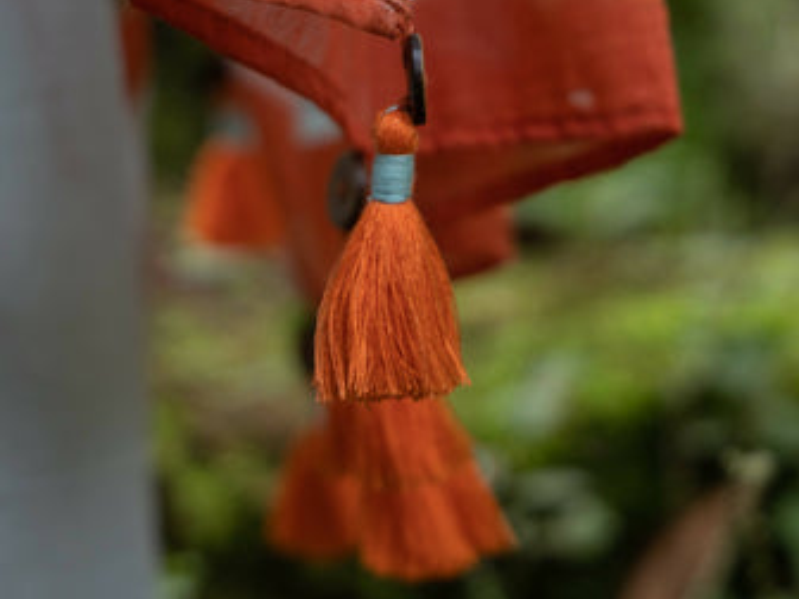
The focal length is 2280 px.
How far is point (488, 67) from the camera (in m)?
0.560
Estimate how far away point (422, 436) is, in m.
0.544
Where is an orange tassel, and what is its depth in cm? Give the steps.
Position in the image: (388, 293)
Endpoints: (384, 398), (395, 110)
Size in pixels = sqrt((395 - 384)^2 + (398 - 110)^2) = 288 px
True size: about 5.8 cm
Distance from the camera = focal length * true size / size in pixels = 2280 * 5.8 / 288 = 45.9 cm
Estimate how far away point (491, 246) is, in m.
0.596
